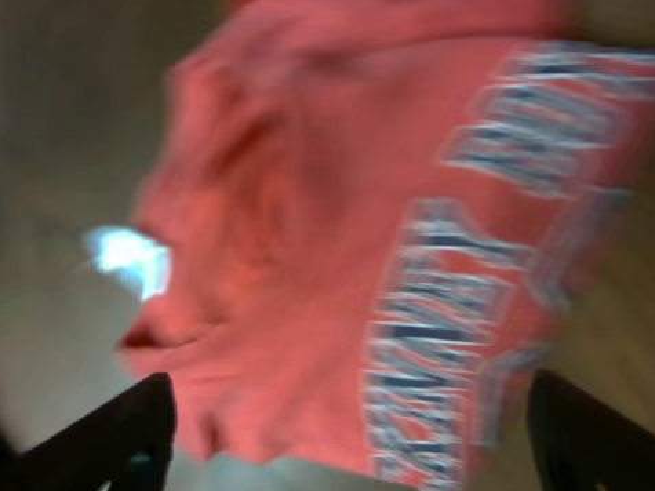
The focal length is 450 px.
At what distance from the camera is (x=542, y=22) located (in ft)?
0.652

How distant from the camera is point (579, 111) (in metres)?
0.184

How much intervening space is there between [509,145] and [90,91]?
273 millimetres

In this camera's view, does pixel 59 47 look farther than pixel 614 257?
Yes

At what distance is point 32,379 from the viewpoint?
0.361 meters

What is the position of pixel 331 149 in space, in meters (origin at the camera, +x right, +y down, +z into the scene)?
(0.002, -0.045, 0.212)

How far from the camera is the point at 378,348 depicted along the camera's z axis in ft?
0.721

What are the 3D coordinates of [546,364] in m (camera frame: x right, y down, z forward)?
(0.116, 0.063, 0.231)

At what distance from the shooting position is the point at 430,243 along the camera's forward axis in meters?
0.202

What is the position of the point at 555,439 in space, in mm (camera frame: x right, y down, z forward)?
(43, 36, 81)

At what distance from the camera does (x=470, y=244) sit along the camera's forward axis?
197 millimetres

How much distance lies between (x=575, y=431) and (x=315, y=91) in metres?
0.179

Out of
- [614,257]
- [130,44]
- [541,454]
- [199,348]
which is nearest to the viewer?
[541,454]

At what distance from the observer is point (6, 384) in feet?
1.220

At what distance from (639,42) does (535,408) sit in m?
0.196

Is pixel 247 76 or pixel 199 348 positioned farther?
pixel 199 348

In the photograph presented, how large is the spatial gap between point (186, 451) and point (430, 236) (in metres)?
0.238

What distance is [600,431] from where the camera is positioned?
6.7cm

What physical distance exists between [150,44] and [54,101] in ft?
0.292

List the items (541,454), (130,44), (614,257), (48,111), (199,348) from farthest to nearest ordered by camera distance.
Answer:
1. (48,111)
2. (130,44)
3. (199,348)
4. (614,257)
5. (541,454)

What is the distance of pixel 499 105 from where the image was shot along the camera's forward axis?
19.0 centimetres

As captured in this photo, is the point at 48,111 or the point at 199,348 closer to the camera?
the point at 199,348

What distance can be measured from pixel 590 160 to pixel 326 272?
129 mm
